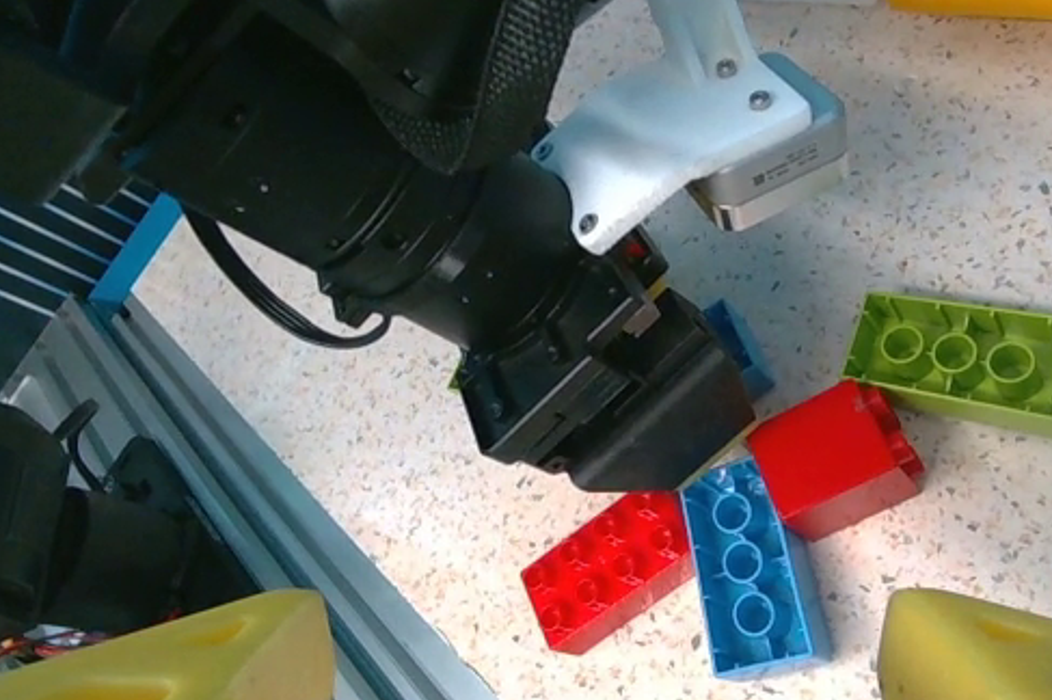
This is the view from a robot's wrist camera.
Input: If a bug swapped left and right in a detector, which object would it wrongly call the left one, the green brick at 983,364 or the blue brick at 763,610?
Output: the green brick
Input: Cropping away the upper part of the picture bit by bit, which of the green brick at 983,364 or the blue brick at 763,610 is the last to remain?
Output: the blue brick
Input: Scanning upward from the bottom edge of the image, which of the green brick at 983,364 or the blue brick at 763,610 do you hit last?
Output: the green brick
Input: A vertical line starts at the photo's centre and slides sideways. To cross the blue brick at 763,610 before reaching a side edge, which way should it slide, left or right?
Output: right
